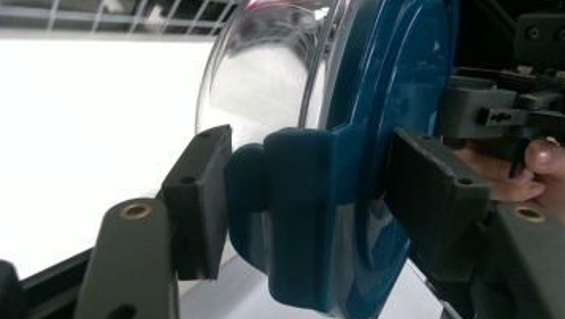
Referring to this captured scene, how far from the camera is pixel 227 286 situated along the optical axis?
1.277 ft

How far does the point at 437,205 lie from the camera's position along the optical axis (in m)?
0.084

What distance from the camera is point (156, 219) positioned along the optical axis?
72 millimetres

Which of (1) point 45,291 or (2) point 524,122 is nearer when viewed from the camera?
(1) point 45,291

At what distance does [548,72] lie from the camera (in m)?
0.217

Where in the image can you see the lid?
(399,88)

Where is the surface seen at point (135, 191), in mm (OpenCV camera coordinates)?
(-159, 34, 376)

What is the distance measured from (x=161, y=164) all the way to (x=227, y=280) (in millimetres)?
158

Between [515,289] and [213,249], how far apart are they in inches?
2.53

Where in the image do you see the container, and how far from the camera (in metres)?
(365,91), 0.095 metres

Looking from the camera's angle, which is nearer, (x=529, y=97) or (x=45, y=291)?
(x=45, y=291)

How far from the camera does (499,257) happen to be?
0.219 ft

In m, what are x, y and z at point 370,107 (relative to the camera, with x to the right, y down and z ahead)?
(0.026, -0.015, 0.099)

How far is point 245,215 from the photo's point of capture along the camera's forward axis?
108mm

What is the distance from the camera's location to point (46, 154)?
0.338 metres

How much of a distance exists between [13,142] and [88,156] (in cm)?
6.3

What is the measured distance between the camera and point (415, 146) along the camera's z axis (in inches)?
3.76

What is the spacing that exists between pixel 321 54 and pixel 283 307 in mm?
380

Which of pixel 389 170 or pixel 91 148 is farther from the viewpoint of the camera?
pixel 91 148
